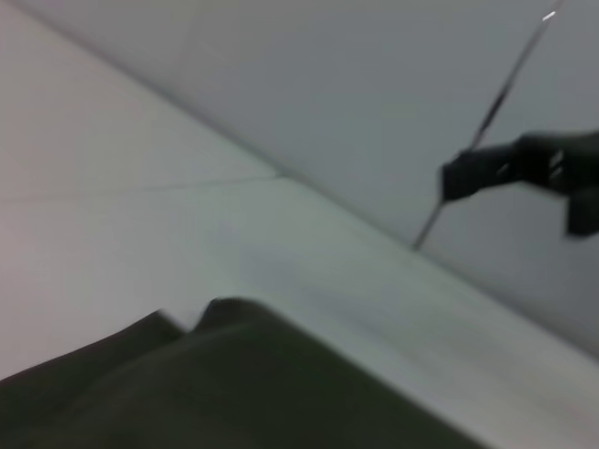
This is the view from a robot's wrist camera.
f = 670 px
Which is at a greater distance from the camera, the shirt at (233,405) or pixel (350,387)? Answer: As for the shirt at (233,405) and pixel (350,387), the farther away is pixel (350,387).
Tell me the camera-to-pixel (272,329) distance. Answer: Pixel (272,329) appears at a camera distance of 40 cm.
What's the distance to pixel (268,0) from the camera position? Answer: The camera is separated from pixel (268,0) by 76 cm.
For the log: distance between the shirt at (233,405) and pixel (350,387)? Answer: Pixel (350,387) lies at a distance from the shirt at (233,405) of about 9 cm.
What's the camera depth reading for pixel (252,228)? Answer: Pixel (252,228) has a depth from the camera of 57 cm.
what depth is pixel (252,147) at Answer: Pixel (252,147) lies at roughly 79 cm from the camera.
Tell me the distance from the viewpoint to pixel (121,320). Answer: From the lens, pixel (121,320) is about 36 cm away.
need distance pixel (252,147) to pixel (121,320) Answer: The real-world distance between pixel (252,147) and pixel (121,320) is approximately 45 cm.
